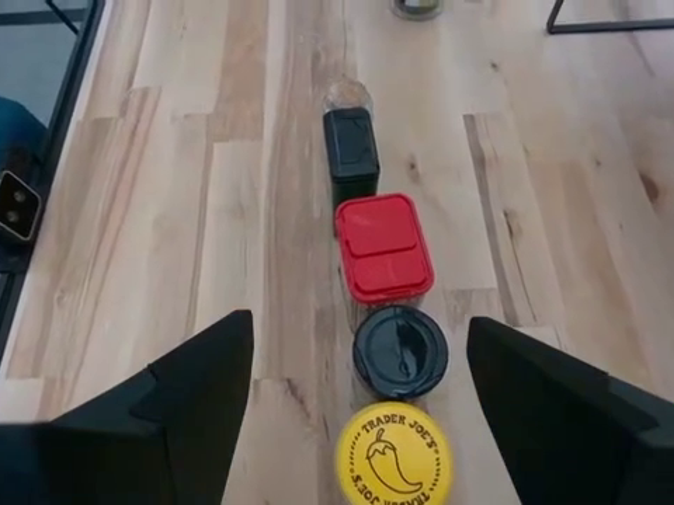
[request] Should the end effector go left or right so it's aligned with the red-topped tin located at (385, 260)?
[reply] right
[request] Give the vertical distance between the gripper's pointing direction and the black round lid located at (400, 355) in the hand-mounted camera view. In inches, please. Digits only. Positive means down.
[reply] 2.4
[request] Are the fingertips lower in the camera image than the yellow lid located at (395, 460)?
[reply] no
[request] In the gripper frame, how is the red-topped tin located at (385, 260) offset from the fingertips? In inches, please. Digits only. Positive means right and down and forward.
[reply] [1.0, 1.5, 5.7]
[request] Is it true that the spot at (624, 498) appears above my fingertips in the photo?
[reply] no
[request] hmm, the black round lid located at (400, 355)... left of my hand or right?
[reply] right
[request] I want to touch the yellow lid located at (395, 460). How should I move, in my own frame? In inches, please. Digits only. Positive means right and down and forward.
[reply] [0.8, 3.5, 1.9]
